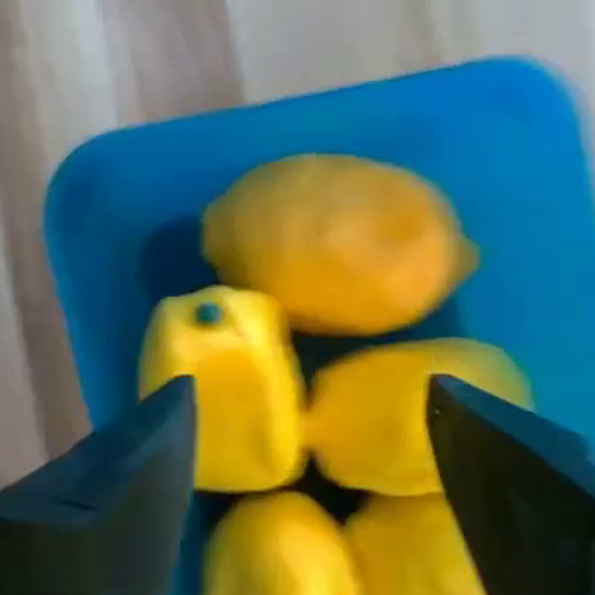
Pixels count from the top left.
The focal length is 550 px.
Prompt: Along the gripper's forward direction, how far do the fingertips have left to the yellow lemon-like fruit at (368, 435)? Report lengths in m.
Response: approx. 0.027 m

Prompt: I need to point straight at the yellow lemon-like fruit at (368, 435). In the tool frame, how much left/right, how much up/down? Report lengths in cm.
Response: 1.5 cm right, 2.7 cm down

